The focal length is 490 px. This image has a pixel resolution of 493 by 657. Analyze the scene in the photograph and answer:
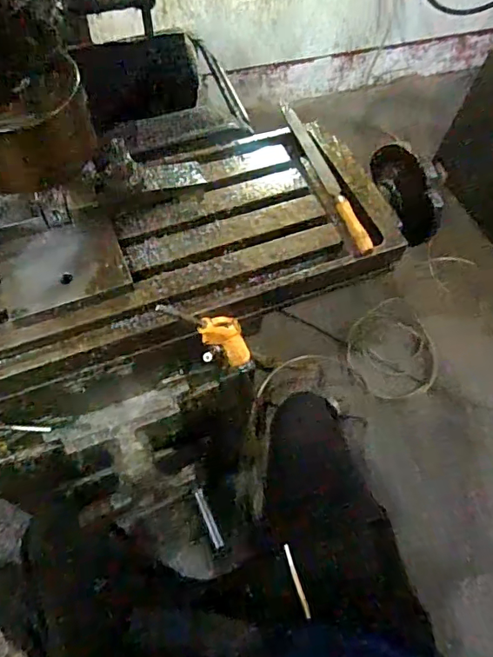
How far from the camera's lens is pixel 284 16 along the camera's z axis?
165.6cm

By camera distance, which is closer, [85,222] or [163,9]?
[85,222]

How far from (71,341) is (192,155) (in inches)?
11.74

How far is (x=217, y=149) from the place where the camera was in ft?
2.122

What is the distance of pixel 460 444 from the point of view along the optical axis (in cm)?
141.8

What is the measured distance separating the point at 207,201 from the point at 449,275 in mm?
1036

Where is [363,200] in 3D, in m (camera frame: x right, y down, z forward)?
(0.154, -0.169, 0.631)

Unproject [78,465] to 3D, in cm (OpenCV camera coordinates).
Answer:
(-22.3, 18.0, 66.6)

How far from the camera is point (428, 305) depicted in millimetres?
1497

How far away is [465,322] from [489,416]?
26.1 cm

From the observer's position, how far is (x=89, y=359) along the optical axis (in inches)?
20.53

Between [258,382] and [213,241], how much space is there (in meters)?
0.704

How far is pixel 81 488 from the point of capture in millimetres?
666

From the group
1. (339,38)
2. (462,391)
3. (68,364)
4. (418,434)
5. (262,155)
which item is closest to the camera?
(68,364)

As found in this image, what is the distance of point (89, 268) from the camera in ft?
1.724

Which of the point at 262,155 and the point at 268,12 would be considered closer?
the point at 262,155

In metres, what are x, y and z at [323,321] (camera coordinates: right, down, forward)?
(0.237, -0.023, 1.532)

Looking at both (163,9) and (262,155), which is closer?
(262,155)

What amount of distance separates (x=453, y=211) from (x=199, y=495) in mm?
1118

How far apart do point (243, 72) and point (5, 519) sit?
5.425 ft

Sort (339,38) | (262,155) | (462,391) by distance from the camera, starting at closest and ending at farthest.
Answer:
(262,155), (462,391), (339,38)

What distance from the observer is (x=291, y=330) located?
1528mm

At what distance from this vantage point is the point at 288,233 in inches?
23.07
